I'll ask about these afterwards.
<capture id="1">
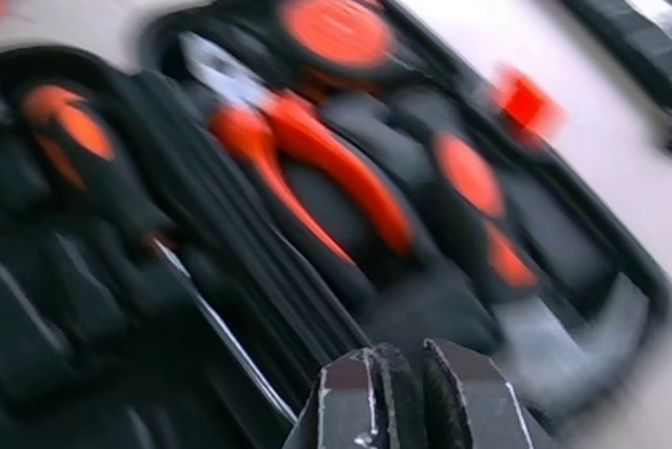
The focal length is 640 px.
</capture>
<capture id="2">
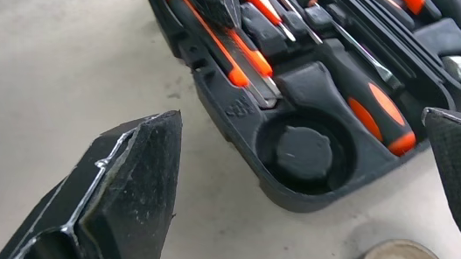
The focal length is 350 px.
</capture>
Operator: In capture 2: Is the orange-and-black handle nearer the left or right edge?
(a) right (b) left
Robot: a
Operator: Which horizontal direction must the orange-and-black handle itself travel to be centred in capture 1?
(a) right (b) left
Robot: a
